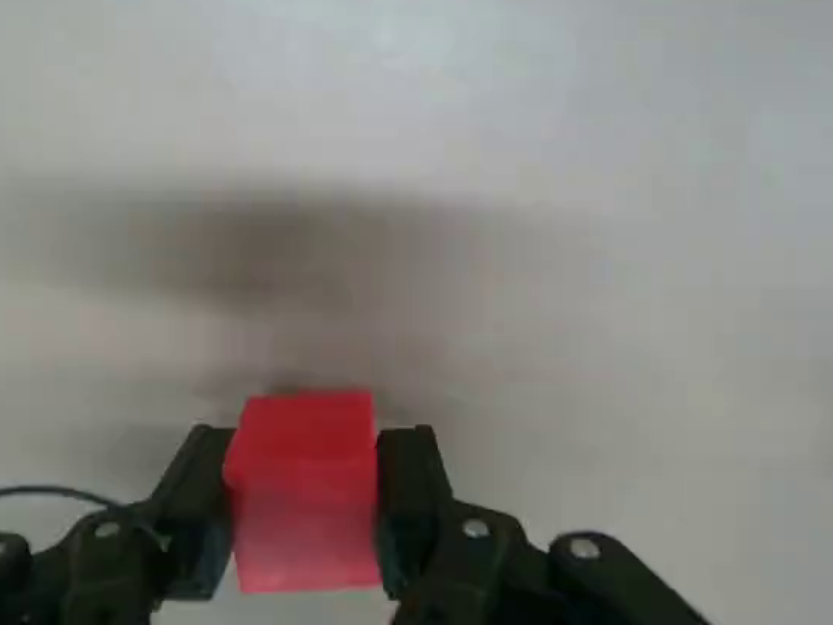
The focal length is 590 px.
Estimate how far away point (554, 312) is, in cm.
17.7
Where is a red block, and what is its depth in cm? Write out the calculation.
Pixel: (301, 461)
Edge pixels: (296, 394), (305, 589)
Size in the image = sqrt((305 - 296)^2 + (589 - 394)^2) = 195 px
True size ≈ 4.3 cm
Distance from the camera = focal length * true size / size in the image = 590 * 4.3 / 195 = 13.0 cm
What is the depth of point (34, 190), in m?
0.163
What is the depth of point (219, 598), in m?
0.195
